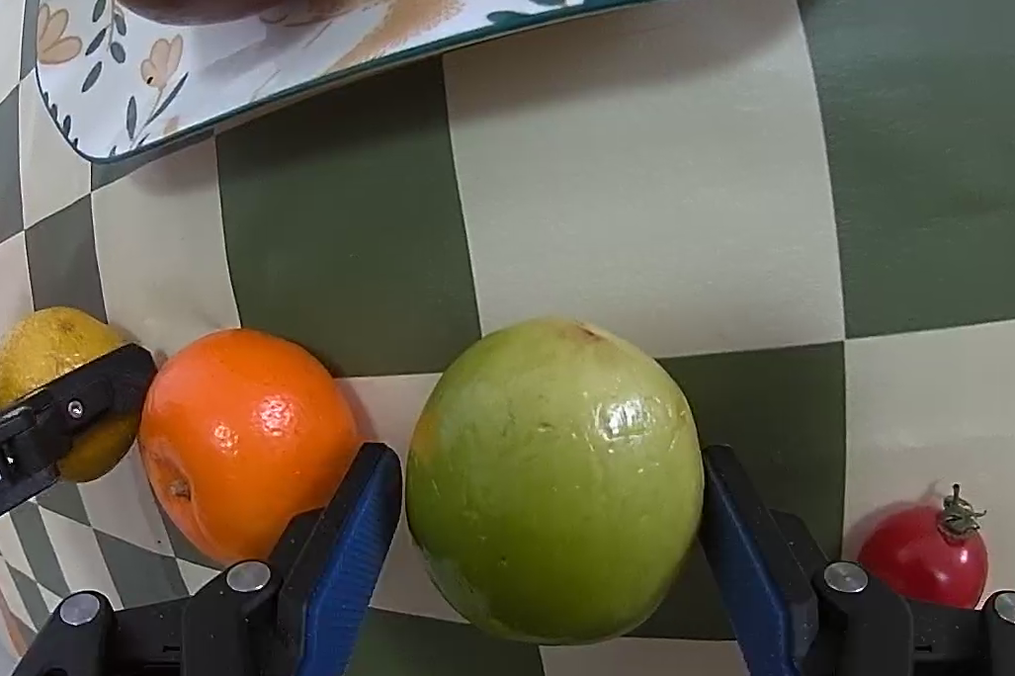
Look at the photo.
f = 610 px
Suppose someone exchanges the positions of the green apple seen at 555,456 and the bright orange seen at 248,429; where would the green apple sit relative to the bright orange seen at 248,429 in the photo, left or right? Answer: left
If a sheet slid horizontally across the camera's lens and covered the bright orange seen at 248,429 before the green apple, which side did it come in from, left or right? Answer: left
